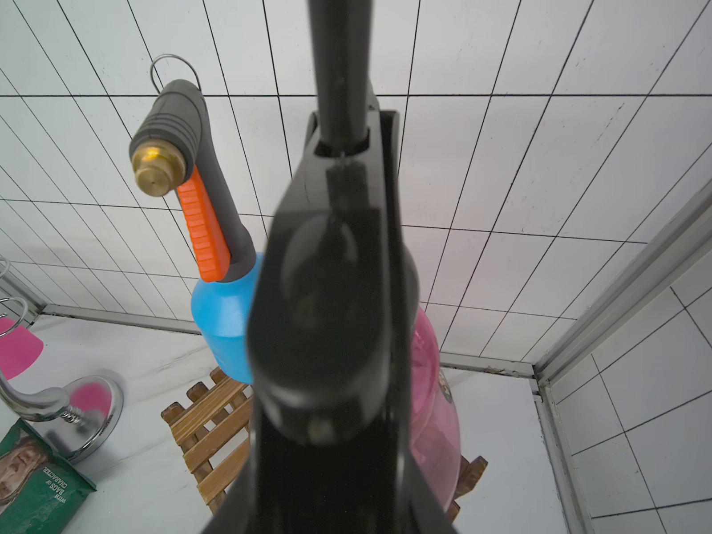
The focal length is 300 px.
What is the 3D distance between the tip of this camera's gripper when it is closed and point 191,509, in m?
0.529

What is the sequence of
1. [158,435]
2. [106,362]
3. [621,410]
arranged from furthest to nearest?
[106,362] → [158,435] → [621,410]

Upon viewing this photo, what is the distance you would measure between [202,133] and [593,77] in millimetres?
336

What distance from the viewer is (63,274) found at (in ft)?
2.016

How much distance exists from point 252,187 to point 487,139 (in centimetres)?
29.7

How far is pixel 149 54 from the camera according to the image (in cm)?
30.0

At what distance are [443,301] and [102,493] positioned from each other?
2.111ft

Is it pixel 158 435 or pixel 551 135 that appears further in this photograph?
pixel 158 435

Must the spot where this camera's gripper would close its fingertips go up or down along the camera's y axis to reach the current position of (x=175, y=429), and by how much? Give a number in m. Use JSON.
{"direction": "down", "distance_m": 0.154}

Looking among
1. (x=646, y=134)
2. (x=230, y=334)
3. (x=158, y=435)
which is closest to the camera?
(x=230, y=334)

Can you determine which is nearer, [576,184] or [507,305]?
[576,184]

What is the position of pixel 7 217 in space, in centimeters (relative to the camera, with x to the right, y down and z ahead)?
(-66.1, -8.7, 50.5)

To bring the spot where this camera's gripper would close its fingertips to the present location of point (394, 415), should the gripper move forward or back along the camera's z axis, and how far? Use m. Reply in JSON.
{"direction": "back", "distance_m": 0.035}

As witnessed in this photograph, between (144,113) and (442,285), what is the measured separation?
480 millimetres

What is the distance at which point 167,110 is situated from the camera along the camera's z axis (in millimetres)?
144

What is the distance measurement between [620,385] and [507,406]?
0.537 ft

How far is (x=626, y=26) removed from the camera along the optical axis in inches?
10.29

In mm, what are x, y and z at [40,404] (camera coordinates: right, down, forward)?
(-511, 208, 436)

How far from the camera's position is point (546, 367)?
60.5cm

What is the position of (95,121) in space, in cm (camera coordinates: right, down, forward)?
(-33.9, -17.7, 35.8)

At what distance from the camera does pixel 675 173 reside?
342 mm

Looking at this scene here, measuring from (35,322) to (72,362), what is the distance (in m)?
0.190

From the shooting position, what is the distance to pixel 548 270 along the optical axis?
18.02 inches

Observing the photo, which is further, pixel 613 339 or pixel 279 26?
pixel 613 339

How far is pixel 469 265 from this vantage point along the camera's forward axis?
46.9 centimetres

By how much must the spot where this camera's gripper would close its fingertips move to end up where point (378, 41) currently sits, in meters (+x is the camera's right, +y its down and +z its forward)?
(0.028, -0.246, 0.185)

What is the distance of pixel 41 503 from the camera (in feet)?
1.301
